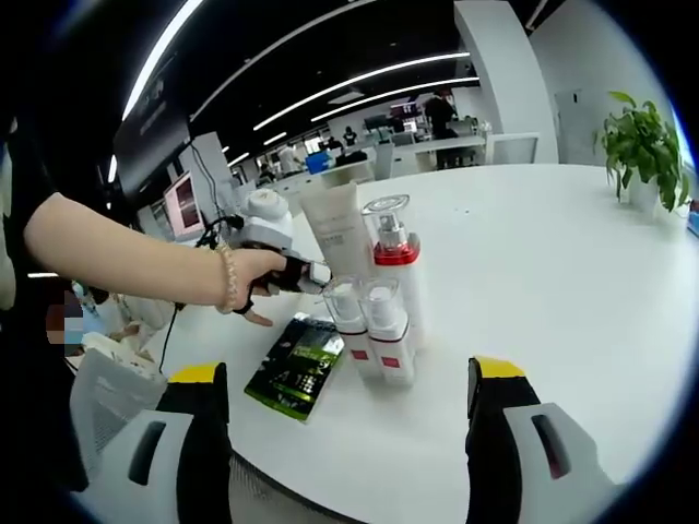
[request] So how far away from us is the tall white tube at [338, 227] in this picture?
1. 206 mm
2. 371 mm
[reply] 1.
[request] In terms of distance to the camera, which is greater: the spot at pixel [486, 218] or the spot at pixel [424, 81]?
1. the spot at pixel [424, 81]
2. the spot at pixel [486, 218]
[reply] 1.
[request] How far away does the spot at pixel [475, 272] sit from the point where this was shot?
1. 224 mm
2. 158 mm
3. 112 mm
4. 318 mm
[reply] 4.
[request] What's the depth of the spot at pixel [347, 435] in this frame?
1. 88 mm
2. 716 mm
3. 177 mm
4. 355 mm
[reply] 3.
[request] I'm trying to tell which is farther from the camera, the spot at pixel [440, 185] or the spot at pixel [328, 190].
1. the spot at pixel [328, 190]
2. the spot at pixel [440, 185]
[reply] 2.
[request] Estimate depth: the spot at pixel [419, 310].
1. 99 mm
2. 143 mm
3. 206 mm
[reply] 3.
